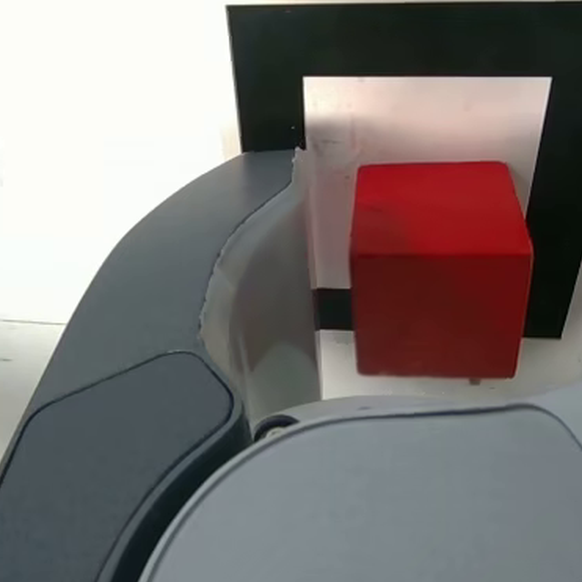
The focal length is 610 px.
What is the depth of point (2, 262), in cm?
20.4
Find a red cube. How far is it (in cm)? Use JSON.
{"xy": [438, 239], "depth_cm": 13.5}
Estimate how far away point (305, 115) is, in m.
0.16
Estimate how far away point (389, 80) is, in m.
0.15
